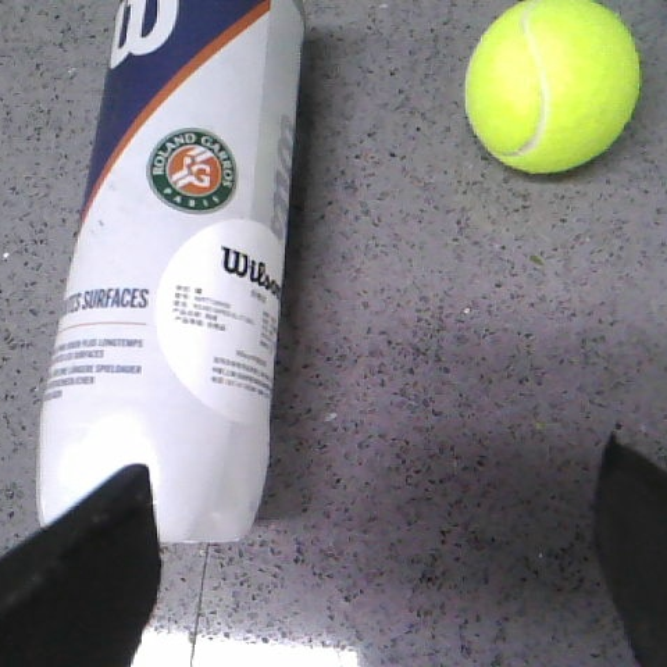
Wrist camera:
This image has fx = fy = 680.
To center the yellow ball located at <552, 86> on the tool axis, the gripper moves 64 mm to the right and 62 mm up.
